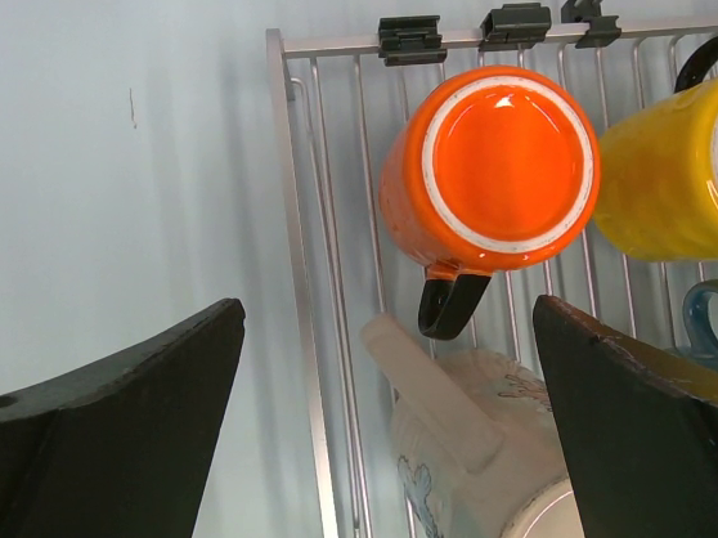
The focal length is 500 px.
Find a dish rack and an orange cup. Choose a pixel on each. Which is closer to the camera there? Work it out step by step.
Dish rack: at (341, 103), depth ≈ 31.6 cm
Orange cup: at (489, 180), depth ≈ 19.8 cm
Comparison: 19.8 < 31.6
Answer: orange cup
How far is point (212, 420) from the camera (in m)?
0.12
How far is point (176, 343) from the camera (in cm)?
10.6
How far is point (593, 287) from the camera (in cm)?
32.9
